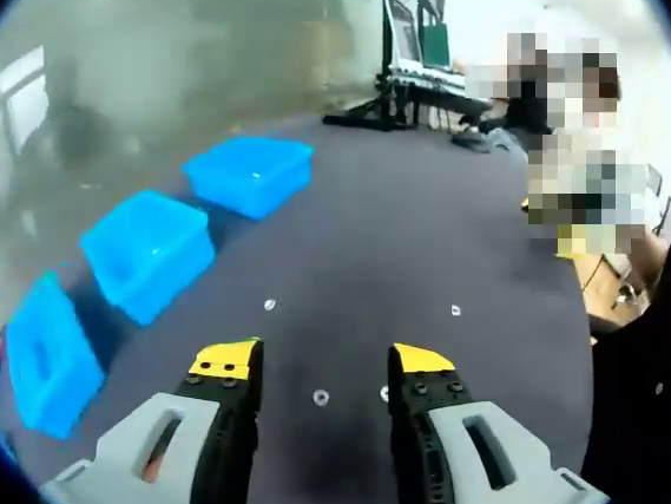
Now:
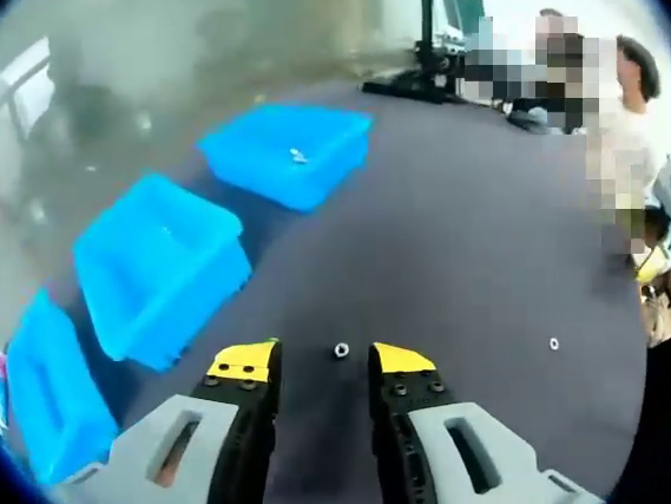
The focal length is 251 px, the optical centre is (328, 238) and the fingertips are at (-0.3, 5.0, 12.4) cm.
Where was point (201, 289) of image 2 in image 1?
[177, 263]
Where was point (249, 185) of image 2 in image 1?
[219, 200]
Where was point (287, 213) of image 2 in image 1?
[245, 219]
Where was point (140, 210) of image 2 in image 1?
[133, 215]
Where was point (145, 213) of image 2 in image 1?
[137, 218]
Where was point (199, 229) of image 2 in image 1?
[179, 226]
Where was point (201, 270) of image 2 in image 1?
[178, 248]
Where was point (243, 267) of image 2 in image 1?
[207, 252]
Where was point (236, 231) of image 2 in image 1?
[204, 224]
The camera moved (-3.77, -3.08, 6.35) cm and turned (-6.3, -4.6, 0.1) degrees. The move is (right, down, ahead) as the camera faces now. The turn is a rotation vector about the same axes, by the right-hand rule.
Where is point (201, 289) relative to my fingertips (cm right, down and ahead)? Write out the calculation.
Match in image 1: (177, 263)
Lens distortion: large, but it has little effect on this depth
With the camera's turn undone = (177, 263) rotated by (6.3, 4.6, -0.1) degrees = (204, 235)
Parallax in y = 235 − 289 = -54 px
Pixels from centre = 235 − 238 = -3 px
Depth = (focal length × move down − pixels from centre × move ahead) ÷ parallax = (251 × (-3.08) − (-3) × 6.35) ÷ (-54) = (-773.08 − (-19.05)) ÷ (-54) = -754.03 ÷ (-54) = 14.0 cm
Right of the camera ≈ -8.0 cm
Down from the camera ≈ 3.2 cm
Offset = (right, down, depth) − fingertips = (-8.0, 3.2, 14.0) − (-0.3, 5.0, 12.4) = (-7.7, -1.8, 1.6) cm
Between the fingers? no
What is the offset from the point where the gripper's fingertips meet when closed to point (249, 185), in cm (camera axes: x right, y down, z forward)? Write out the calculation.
Match in image 1: (219, 200)
Lens distortion: too large to triangulate
Depth by eye ≈ 24.9 cm
Right of the camera ≈ -8.3 cm
Down from the camera ≈ -5.5 cm
Offset = (right, down, depth) − fingertips = (-8.3, -5.5, 24.9) − (-0.3, 5.0, 12.4) = (-8.0, -10.5, 12.5) cm
Between the fingers? no
